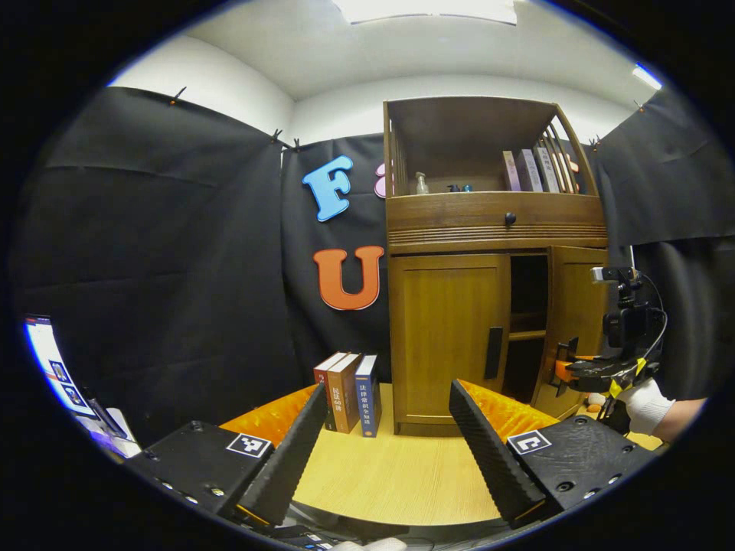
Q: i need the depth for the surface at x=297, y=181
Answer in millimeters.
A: 1085 mm.
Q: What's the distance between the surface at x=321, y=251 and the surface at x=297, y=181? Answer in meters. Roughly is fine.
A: 0.43 m.
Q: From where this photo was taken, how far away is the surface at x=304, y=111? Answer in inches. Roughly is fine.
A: 57 in.
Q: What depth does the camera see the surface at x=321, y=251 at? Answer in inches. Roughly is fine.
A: 42 in.
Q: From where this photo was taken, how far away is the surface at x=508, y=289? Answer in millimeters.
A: 455 mm.
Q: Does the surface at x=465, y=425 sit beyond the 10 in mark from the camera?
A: No.
